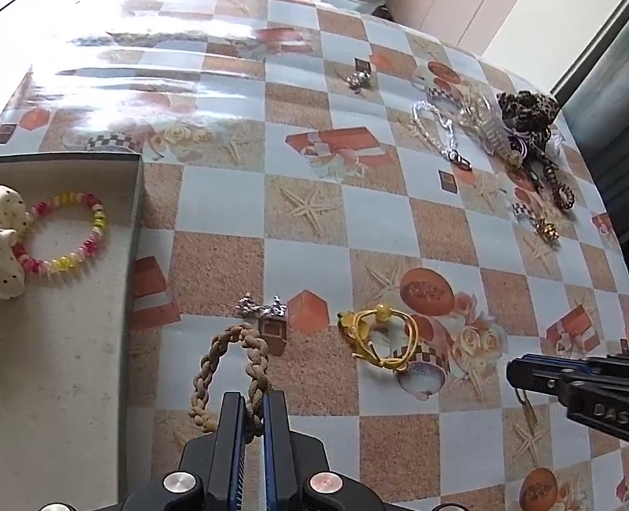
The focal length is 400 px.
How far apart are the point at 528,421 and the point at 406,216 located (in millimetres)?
212

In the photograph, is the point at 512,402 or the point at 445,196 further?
the point at 445,196

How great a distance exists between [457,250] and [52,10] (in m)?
1.839

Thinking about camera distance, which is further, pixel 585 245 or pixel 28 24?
pixel 28 24

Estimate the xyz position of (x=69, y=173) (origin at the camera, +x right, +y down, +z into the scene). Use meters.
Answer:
(-0.178, -0.066, 0.255)

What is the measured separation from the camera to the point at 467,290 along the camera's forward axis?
1.106 feet

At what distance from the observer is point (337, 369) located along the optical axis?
0.879 feet

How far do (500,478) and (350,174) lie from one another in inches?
11.38

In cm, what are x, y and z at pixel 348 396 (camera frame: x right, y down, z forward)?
(2.5, 9.4, 26.1)

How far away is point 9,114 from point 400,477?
0.458 metres

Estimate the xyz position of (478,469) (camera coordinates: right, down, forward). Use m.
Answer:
(0.133, 0.159, 0.262)

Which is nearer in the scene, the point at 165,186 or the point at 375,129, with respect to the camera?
the point at 165,186

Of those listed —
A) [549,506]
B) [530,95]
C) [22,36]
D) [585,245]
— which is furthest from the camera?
[22,36]

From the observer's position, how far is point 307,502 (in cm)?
7.1

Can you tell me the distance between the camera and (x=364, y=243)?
0.326m

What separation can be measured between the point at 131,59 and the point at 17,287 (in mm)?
278

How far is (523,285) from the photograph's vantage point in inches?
14.39

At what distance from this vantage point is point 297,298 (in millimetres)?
285

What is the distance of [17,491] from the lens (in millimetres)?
161

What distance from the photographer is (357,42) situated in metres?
0.475

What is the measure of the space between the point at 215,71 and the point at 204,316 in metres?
0.265

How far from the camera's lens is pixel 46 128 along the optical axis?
0.294 m

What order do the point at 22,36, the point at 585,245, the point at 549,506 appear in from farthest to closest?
the point at 22,36 > the point at 585,245 > the point at 549,506
